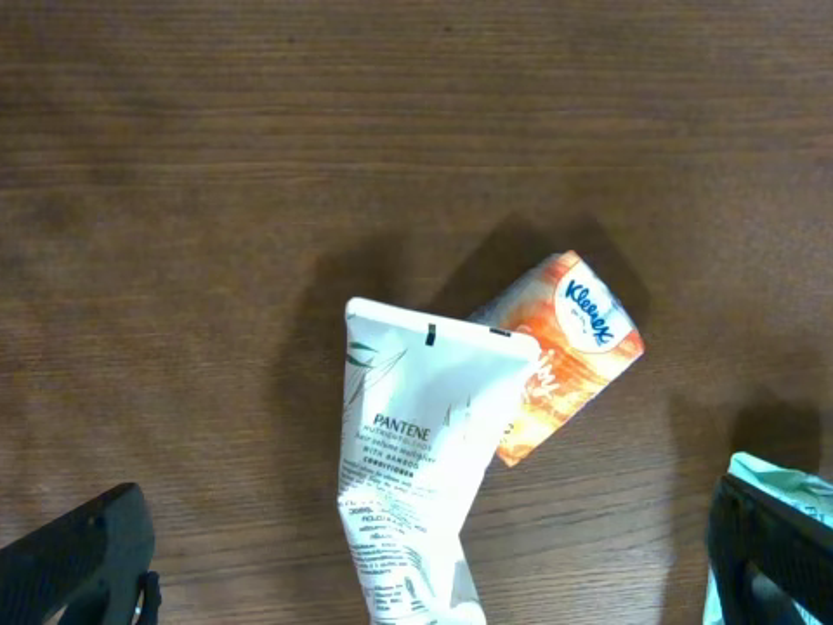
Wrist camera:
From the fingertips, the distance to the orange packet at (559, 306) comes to 14 cm.
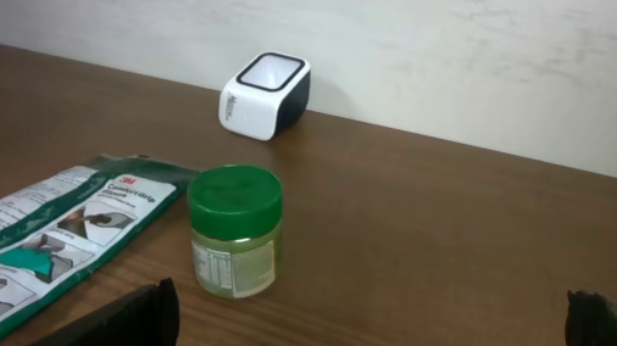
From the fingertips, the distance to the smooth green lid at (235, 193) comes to 21 cm.
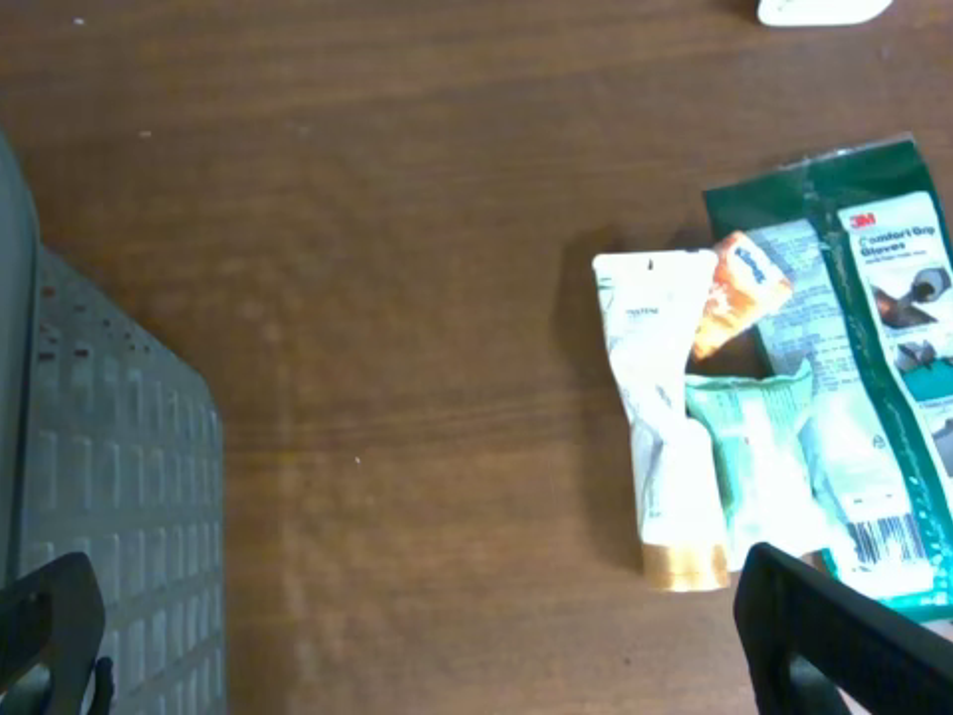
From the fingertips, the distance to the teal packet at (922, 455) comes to 42 cm.
